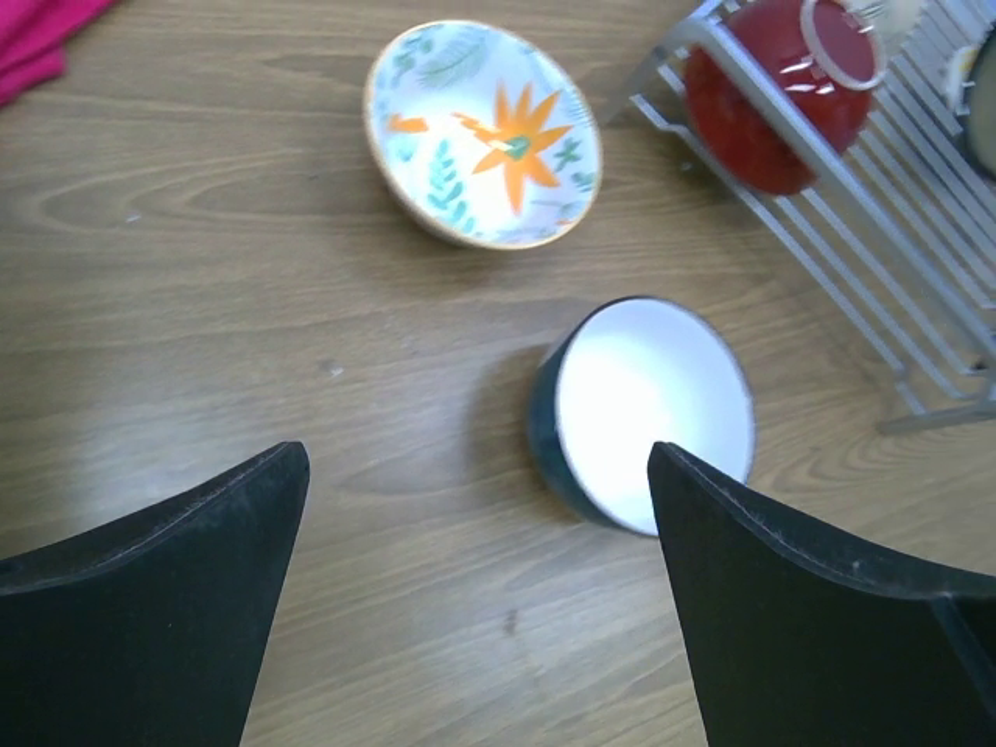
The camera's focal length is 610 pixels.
**Forward distance along the gripper's pointing direction, fingertips to the white floral bowl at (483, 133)?
a: 240 millimeters
b: 145 millimeters
c: 399 millimeters
d: 87 millimeters**
a

**Which way should the end effector shift to line up with the dish rack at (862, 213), left or right?
a: left
b: right**
b

**Checking: how far is the dish rack from my camera right now?
a: 106 millimeters
b: 328 millimeters
c: 186 millimeters**
b

